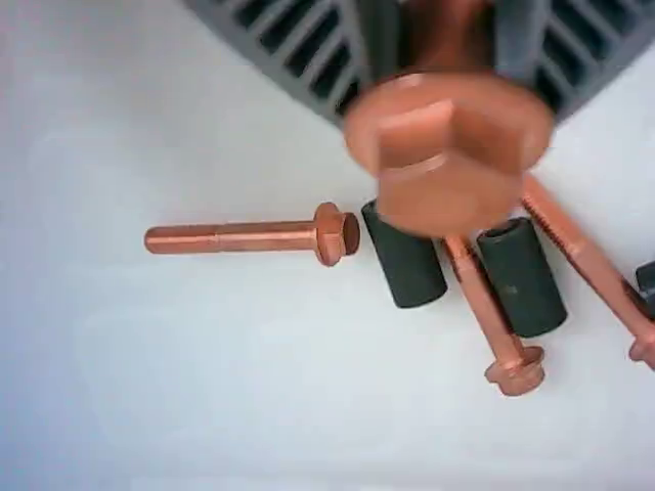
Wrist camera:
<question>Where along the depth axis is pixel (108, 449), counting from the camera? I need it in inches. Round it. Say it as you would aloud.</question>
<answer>Ten inches.</answer>
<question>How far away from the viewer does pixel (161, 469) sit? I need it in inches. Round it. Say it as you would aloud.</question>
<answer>Ten inches.</answer>
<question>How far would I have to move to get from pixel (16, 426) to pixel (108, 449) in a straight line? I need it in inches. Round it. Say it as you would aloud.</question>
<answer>Two inches.</answer>
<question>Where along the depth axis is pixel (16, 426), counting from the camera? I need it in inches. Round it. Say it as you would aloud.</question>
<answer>Ten inches.</answer>
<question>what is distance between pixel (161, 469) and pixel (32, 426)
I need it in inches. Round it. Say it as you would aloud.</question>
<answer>Three inches.</answer>
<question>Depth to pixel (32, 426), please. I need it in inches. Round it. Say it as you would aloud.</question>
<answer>Ten inches.</answer>
